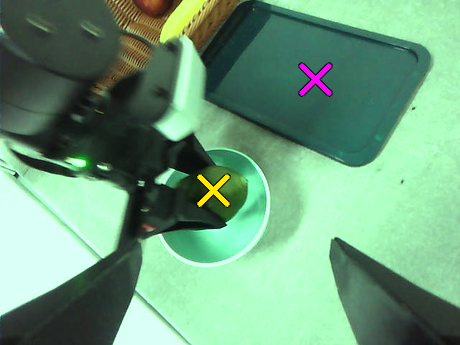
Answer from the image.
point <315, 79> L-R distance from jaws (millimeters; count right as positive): +97
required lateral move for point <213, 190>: left
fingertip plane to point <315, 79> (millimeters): 303
